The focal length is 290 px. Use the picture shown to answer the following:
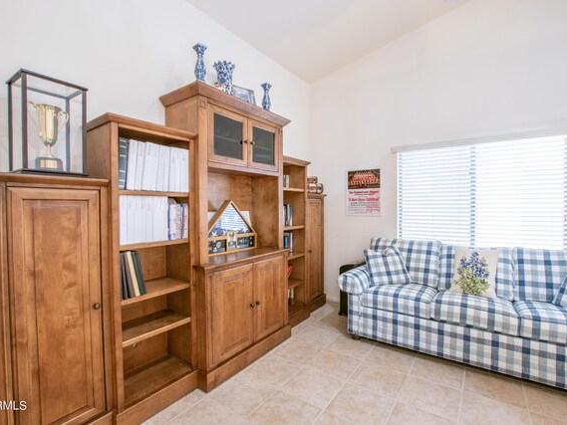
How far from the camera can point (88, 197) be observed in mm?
1523

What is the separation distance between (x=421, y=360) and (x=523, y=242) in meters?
1.64

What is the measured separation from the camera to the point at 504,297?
2.67 metres

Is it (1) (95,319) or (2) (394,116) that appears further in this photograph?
(2) (394,116)

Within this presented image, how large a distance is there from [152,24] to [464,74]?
10.4 feet

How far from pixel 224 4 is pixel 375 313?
3.14m

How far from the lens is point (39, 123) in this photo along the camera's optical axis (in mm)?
1436

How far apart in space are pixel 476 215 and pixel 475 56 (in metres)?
1.72

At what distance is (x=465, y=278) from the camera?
2756 mm

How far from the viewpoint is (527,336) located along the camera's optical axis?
220 centimetres

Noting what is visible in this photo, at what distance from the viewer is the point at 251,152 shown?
2521 millimetres

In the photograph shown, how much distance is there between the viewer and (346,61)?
3849mm

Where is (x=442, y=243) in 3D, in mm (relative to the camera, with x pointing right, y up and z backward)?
(1835, -357, -3387)

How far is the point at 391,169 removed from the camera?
366 centimetres

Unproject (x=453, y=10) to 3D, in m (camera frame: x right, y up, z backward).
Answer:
(1.89, 2.25, -3.26)

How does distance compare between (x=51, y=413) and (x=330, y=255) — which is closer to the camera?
(x=51, y=413)

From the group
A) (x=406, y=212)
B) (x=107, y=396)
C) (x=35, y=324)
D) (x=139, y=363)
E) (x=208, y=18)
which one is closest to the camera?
(x=35, y=324)

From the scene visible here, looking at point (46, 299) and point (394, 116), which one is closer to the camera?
point (46, 299)

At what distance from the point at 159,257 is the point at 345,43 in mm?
3146

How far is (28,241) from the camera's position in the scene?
132 centimetres

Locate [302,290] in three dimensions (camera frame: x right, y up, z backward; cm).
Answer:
(22, -95, -351)

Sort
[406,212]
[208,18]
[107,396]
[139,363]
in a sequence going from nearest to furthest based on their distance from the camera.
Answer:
[107,396] → [139,363] → [208,18] → [406,212]

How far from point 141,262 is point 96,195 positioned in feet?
2.27
